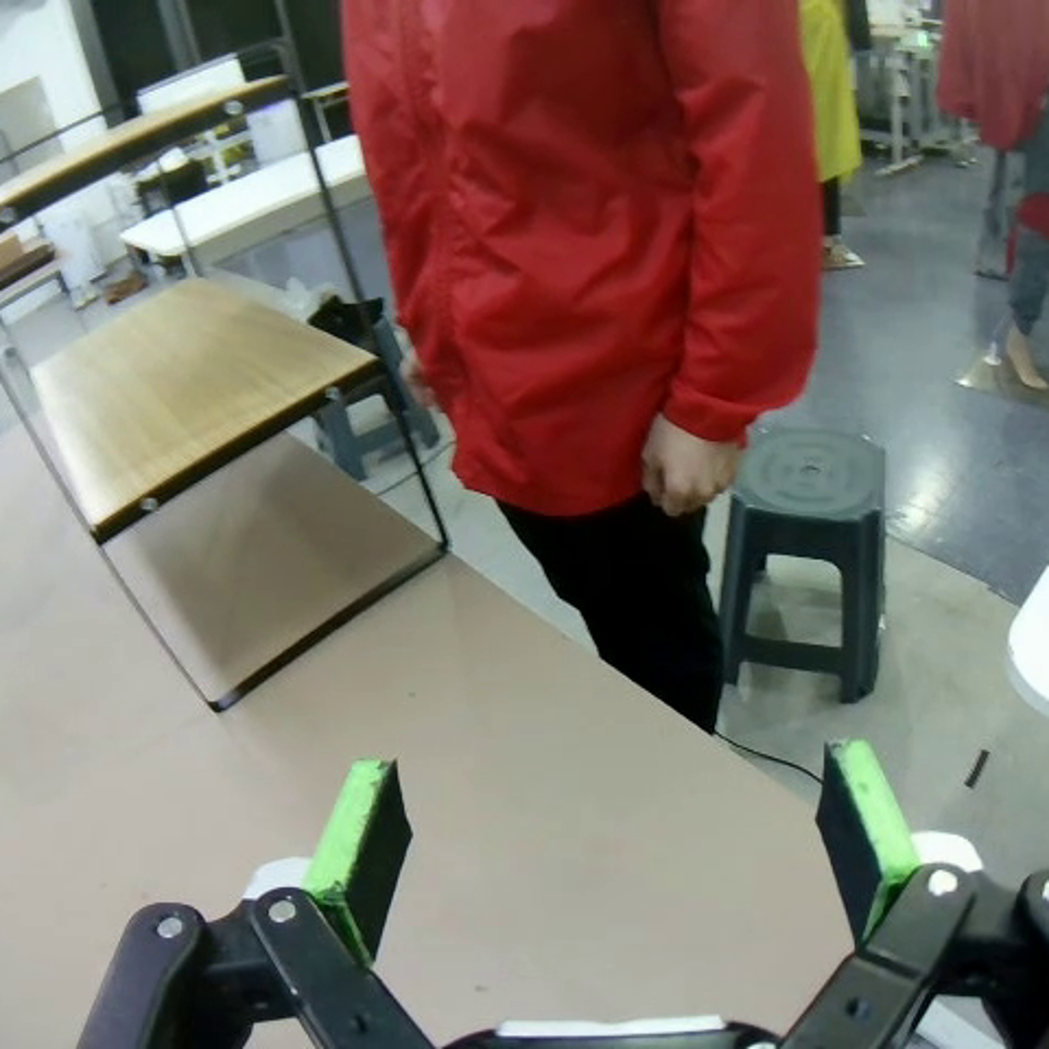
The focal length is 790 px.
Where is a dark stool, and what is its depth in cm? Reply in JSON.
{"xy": [809, 492], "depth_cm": 127.4}
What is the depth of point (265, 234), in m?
1.645
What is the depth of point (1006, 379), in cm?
219.0
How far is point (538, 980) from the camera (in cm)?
32.9
